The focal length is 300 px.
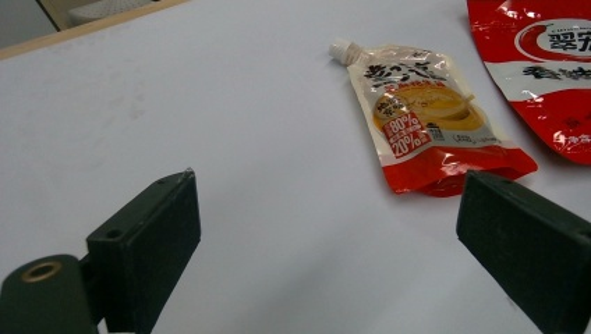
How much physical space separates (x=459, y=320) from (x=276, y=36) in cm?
28.7

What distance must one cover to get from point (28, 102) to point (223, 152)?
0.20 m

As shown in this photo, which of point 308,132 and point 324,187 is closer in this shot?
point 324,187

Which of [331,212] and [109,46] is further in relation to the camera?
[109,46]

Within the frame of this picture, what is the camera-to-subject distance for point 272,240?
17.1cm

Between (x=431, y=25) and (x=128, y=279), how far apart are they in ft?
1.13

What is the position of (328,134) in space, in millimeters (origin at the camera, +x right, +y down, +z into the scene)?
(23, -24, 220)

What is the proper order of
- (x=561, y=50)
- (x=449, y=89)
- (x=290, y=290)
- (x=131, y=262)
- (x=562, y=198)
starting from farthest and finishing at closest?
1. (x=561, y=50)
2. (x=449, y=89)
3. (x=562, y=198)
4. (x=290, y=290)
5. (x=131, y=262)

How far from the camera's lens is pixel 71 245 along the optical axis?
0.578 ft

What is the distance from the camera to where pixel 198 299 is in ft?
0.50

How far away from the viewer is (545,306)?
0.07 meters

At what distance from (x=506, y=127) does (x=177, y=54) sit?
0.30 meters

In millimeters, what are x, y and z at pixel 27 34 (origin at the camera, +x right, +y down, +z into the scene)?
(-949, -471, 1063)

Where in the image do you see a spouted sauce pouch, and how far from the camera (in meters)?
(425, 118), 0.193 meters

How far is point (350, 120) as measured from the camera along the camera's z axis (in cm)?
22.8

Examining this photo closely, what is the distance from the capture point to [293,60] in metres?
0.28

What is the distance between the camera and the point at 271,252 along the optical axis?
6.55 inches

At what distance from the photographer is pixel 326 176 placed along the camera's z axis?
0.20 m
